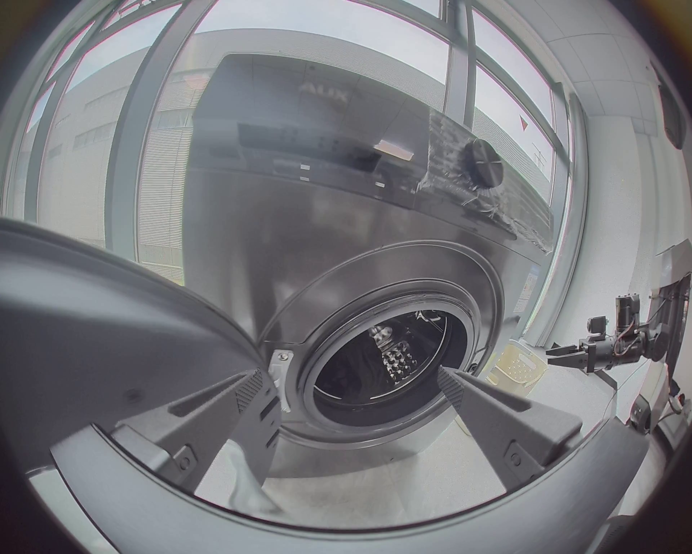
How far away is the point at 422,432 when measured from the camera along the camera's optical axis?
1.241 ft

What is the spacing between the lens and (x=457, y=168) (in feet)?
0.507

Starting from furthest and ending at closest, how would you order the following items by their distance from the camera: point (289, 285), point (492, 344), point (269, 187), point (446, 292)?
point (492, 344) → point (446, 292) → point (289, 285) → point (269, 187)

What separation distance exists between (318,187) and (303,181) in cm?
1.3

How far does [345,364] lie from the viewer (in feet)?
1.381

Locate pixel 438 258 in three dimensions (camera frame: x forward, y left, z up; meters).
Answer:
(0.199, -0.106, 0.020)

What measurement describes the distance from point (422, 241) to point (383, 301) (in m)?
0.077

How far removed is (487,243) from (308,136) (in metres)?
0.237

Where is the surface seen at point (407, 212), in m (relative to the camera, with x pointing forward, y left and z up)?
(0.166, -0.058, 0.060)

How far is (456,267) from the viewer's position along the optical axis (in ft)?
0.694

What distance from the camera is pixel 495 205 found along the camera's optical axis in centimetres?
17.9

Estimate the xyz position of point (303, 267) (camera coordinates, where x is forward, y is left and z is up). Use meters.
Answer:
(0.164, 0.037, 0.008)

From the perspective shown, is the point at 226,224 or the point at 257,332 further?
the point at 257,332

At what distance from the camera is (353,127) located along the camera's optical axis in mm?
124

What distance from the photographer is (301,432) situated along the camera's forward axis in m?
0.268

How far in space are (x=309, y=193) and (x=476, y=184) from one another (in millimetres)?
176

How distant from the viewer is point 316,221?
152 mm

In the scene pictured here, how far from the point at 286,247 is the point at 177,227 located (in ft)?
0.332

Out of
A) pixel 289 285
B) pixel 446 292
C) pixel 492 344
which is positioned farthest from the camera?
pixel 492 344

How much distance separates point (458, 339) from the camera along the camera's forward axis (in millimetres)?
305

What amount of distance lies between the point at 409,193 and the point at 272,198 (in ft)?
0.391

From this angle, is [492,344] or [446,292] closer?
[446,292]

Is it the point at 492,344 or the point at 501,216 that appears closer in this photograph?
the point at 501,216
